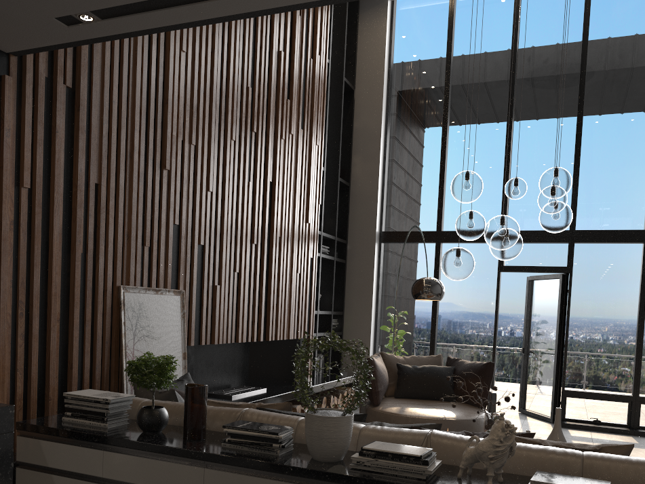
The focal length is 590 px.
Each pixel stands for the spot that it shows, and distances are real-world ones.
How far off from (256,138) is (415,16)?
426 cm

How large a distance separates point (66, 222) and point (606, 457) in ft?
10.5

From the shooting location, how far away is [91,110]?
3922 millimetres

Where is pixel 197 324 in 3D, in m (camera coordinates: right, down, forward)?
(-1.05, 0.69, 4.92)

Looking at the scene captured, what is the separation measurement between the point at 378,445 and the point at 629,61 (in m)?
7.20

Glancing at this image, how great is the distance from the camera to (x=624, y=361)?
7.36 metres

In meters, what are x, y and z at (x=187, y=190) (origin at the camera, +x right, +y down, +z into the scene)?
(-1.07, -0.40, 4.85)

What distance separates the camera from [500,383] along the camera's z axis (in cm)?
1206

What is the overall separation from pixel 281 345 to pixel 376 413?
1507mm

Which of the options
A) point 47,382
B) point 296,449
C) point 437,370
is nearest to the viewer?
point 296,449

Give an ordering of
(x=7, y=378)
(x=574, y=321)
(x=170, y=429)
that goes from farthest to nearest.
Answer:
(x=574, y=321) → (x=7, y=378) → (x=170, y=429)

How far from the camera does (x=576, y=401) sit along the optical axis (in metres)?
7.48

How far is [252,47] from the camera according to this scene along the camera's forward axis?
19.3 ft

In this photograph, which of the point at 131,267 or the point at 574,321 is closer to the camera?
the point at 131,267

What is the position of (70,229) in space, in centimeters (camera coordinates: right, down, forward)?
(-155, -8, 371)

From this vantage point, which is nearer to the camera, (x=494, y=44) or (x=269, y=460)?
(x=269, y=460)

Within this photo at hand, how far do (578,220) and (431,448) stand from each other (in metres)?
6.21

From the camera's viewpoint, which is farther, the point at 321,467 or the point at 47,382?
the point at 47,382

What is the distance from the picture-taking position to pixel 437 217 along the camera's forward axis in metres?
8.41

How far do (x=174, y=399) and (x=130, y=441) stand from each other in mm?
648

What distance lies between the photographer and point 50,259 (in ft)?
11.6

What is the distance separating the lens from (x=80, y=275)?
12.2ft

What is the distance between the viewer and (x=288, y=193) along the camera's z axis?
651 centimetres
